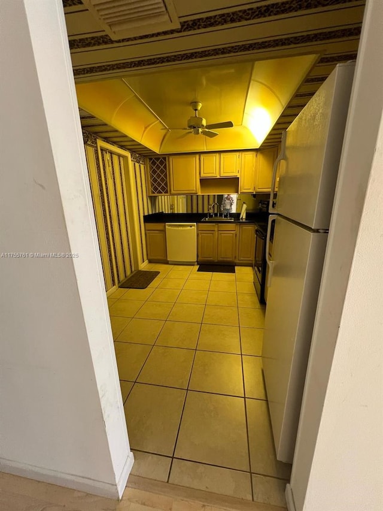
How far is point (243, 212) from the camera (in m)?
4.14
